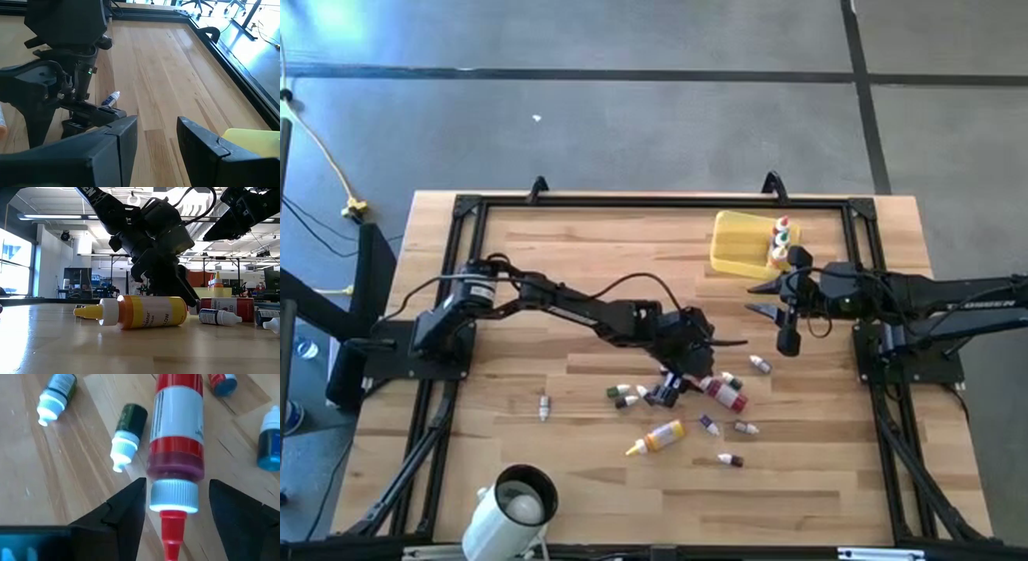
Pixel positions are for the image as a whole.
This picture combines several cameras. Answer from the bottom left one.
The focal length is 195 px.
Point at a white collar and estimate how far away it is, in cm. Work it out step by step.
Position in the image: (173, 495)
Edges: (151, 494), (198, 496)
Span in the image = sqrt((198 - 151)^2 + (496 - 494)^2) = 47 px
Real span ≈ 2.3 cm
Distance = focal length * real span / span in the image = 195 * 2.3 / 47 = 9.5 cm
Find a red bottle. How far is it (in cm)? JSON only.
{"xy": [178, 423], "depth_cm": 10.4}
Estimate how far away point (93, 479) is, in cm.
13.5
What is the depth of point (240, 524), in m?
0.073
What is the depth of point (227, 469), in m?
0.137
